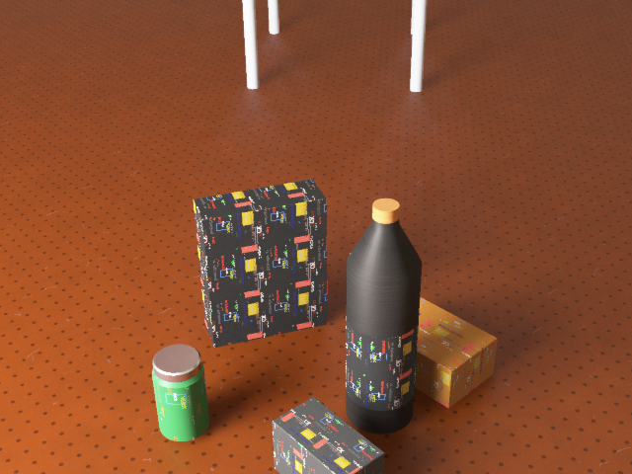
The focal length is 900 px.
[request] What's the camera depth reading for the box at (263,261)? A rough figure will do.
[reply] 1246 millimetres
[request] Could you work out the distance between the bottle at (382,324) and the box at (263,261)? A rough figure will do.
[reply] 253 millimetres
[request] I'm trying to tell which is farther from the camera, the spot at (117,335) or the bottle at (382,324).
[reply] the spot at (117,335)
